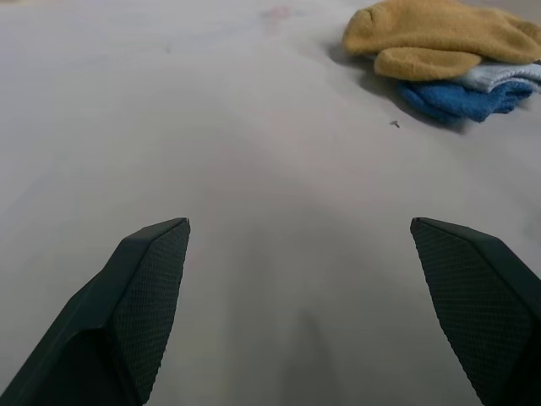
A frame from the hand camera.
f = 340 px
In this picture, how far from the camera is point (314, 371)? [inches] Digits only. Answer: 4.7
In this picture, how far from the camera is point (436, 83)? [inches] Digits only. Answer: 9.9
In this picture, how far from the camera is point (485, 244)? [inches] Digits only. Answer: 2.9
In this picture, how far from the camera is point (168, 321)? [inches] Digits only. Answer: 3.2
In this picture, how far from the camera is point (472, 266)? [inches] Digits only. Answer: 2.9
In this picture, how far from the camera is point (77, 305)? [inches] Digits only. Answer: 2.3
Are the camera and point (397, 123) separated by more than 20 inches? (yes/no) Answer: No.
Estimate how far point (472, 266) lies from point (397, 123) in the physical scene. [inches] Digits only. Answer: 7.4
